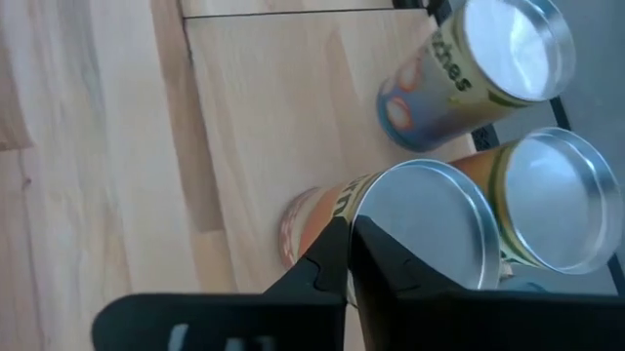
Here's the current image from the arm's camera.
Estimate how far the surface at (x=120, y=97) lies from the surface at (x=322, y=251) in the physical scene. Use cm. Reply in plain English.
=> The straight-line distance between the surface at (x=322, y=251) and the surface at (x=120, y=97) is 23.7cm.
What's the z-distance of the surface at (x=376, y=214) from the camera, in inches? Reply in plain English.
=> In camera coordinates, the surface at (x=376, y=214) has a depth of 4.7in.
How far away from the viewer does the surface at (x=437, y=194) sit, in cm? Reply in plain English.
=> The surface at (x=437, y=194) appears at a camera distance of 13.0cm.
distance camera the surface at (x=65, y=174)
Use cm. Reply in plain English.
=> The surface at (x=65, y=174) has a depth from the camera of 22.2cm.
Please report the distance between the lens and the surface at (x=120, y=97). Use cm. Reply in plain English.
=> The camera is separated from the surface at (x=120, y=97) by 24.1cm.
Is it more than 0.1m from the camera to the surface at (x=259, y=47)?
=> yep
